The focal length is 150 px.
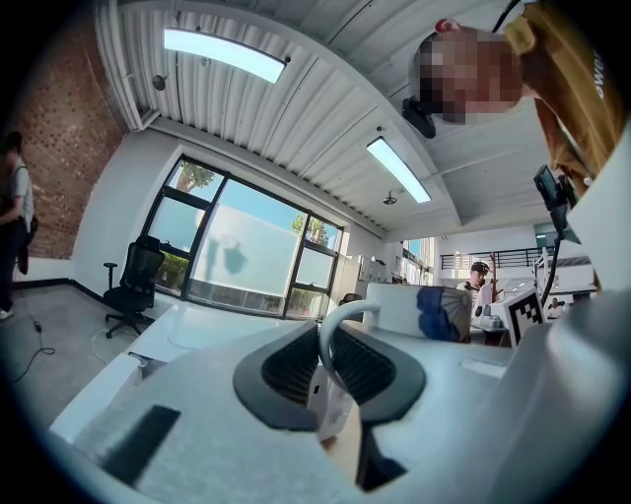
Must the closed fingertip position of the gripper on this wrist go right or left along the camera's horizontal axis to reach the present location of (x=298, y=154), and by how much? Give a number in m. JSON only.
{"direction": "left", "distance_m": 0.306}

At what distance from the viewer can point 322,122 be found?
1.38 m

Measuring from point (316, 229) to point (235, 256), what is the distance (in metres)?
1.61

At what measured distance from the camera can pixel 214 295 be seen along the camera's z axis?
1964 millimetres

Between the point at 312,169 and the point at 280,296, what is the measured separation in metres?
2.22

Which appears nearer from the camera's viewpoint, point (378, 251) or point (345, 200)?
point (345, 200)

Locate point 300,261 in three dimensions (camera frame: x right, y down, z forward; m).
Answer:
(-0.341, 0.207, 2.725)

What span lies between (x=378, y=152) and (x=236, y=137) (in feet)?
6.58

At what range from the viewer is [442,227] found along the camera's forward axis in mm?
2340

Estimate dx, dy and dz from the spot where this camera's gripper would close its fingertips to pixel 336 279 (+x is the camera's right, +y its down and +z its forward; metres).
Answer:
(0.355, 0.531, 2.835)

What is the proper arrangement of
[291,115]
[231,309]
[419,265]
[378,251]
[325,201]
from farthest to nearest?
[419,265], [378,251], [325,201], [231,309], [291,115]

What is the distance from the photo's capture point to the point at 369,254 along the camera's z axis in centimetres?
329.5

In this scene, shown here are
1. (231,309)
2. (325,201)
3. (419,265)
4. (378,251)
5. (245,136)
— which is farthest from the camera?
(419,265)

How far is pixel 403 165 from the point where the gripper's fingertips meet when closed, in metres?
1.73

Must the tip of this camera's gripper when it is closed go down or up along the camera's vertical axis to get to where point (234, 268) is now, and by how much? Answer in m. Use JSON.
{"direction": "down", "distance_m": 0.233}

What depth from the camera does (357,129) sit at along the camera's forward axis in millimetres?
1376

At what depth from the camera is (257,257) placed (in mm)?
2373

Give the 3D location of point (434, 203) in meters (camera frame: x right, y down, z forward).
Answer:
(1.962, -0.800, 2.095)

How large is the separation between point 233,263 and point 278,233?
920mm

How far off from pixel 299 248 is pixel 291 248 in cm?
14.6

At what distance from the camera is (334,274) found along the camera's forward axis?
3036 mm

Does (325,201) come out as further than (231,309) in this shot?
Yes

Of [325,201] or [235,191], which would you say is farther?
[325,201]

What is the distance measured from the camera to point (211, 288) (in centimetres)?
194.8

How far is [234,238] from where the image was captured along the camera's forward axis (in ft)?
7.19

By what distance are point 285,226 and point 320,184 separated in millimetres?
1003

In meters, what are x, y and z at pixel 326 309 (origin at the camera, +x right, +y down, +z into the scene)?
(0.163, 1.192, 2.849)
